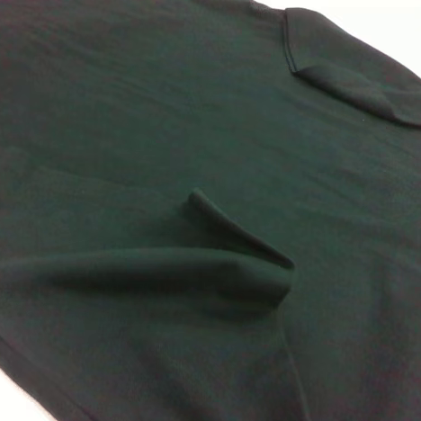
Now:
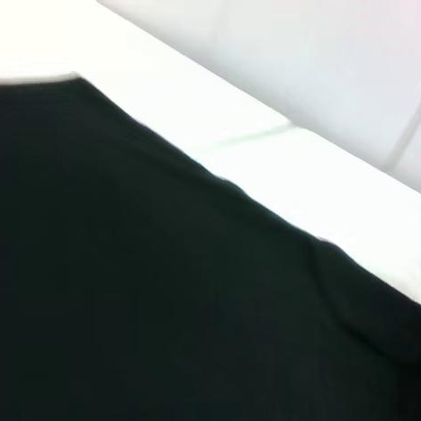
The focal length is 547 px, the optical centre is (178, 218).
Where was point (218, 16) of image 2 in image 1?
out of view
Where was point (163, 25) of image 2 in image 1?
out of view
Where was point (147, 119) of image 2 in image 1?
out of view
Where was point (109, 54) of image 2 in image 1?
out of view
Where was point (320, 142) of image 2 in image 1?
out of view
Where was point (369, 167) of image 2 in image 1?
out of view
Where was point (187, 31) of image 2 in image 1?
out of view
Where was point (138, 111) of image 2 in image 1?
out of view
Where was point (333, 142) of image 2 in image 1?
out of view
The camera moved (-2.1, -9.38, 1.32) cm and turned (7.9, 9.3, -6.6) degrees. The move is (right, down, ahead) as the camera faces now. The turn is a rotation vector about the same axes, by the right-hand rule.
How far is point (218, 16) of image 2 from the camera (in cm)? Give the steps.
Same point in image 1: out of view, so can't triangulate
Depth by eye ≈ 100.0 cm
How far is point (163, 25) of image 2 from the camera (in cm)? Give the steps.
Same point in image 1: out of view, so can't triangulate
Depth by eye ≈ 106.4 cm
